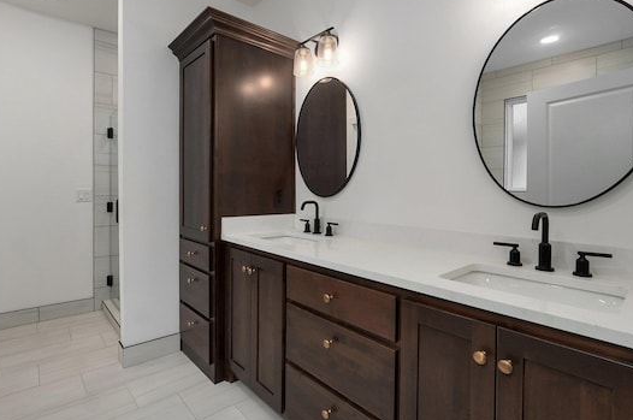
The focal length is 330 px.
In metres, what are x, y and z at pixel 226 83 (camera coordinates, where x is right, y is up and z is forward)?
(-0.56, 0.79, 2.05)

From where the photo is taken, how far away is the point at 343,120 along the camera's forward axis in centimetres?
209

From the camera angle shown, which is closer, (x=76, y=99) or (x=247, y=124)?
(x=247, y=124)

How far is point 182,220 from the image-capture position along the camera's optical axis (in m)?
2.40

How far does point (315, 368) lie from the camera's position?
1439 mm

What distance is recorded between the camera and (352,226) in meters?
2.07

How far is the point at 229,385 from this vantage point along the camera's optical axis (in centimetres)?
204

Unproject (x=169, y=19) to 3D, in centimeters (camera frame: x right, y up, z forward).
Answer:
(-109, 140, 239)

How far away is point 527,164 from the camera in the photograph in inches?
53.8

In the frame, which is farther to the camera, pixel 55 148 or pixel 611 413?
pixel 55 148

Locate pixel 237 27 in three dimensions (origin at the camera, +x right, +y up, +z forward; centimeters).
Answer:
(-50, 115, 204)

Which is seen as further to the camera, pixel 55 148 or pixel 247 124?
pixel 55 148

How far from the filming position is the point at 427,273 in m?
1.16

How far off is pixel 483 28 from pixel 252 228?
1665 mm

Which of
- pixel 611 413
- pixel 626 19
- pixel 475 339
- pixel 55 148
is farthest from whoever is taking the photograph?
pixel 55 148

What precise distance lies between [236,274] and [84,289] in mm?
2193

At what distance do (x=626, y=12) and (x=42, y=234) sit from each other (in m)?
4.07

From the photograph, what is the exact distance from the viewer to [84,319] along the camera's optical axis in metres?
3.04

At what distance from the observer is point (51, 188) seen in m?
2.97

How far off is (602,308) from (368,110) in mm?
1397

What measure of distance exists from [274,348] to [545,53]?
1735 millimetres

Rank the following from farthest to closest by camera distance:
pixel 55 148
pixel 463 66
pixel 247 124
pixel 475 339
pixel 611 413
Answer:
pixel 55 148 > pixel 247 124 > pixel 463 66 > pixel 475 339 > pixel 611 413

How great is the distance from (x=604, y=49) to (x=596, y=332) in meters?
1.03
